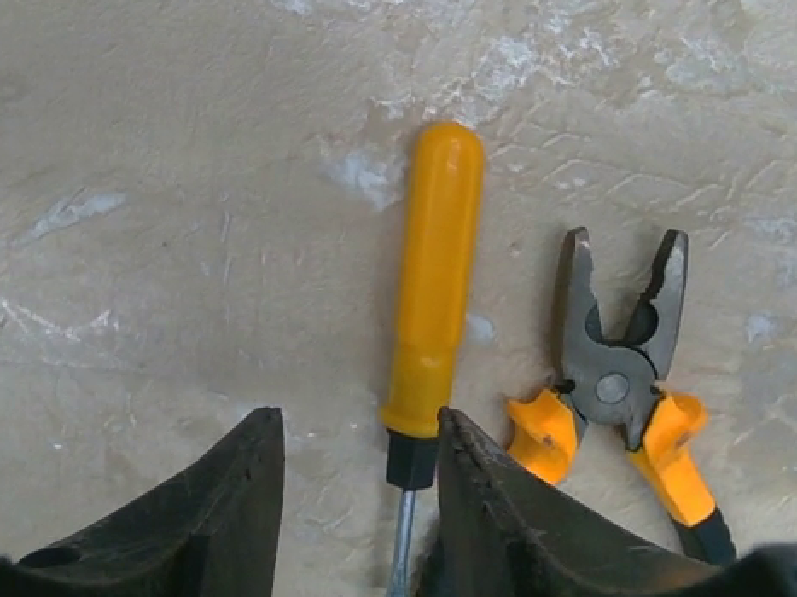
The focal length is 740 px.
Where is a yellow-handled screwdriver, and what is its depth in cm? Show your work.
Location: (444, 179)
Edge pixels: (390, 373), (451, 380)
Size in the image = √((451 - 390)² + (380 - 373)²) = 61 px
Actual size ≈ 1.5 cm
Depth = focal length × actual size / size in the image = 740 × 1.5 / 61 = 18.2 cm
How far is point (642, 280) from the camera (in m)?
0.190
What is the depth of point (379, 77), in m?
0.171
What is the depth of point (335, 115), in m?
0.172
